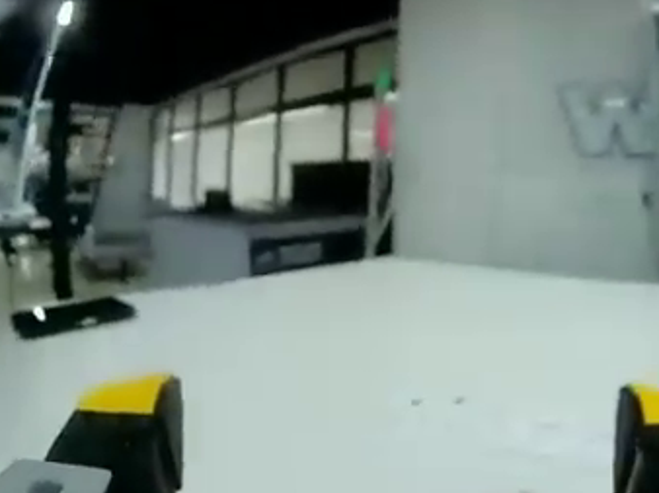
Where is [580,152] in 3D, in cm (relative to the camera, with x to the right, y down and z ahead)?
(187.6, -67.3, 264.6)

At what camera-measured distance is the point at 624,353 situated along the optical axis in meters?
0.361

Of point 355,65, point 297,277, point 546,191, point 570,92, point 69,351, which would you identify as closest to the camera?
point 69,351

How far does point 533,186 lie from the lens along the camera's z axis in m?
2.260

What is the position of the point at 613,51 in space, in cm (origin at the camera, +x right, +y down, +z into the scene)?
(213.0, -144.7, 233.6)

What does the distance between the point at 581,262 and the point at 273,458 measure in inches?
94.35

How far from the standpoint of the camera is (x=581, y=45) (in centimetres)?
249.1

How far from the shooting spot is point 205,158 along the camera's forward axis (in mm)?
5419

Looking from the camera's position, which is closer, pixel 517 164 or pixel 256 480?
pixel 256 480

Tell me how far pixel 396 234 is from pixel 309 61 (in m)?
2.327

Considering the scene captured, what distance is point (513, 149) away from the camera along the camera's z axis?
2977mm

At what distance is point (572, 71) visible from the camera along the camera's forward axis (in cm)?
258.6

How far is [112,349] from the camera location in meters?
0.396

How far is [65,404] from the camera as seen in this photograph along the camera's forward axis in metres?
0.270

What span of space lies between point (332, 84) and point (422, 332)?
165.10 inches

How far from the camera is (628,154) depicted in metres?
2.395

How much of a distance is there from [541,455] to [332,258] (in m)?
2.664

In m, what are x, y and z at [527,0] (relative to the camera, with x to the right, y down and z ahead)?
(1.610, -2.032, 2.708)

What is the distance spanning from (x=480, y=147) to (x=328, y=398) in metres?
3.201

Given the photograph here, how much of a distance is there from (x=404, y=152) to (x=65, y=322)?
339.9 centimetres

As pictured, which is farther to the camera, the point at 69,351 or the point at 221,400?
the point at 69,351

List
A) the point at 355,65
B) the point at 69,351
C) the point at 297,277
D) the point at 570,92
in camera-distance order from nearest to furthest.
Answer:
the point at 69,351 → the point at 297,277 → the point at 570,92 → the point at 355,65

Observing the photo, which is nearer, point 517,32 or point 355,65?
point 517,32
